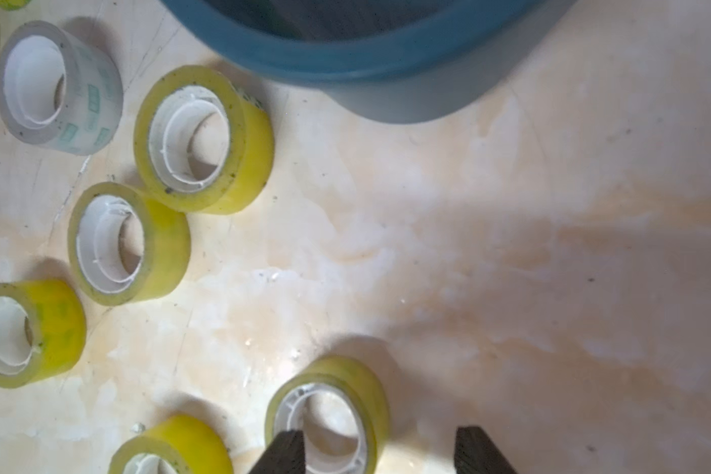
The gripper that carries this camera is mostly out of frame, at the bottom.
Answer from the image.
Q1. How far is it from the fingertips to the yellowish roll located at (x=13, y=323) in centimetres?
A1. The gap between the jaw tips and the yellowish roll located at (x=13, y=323) is about 19.0 centimeters.

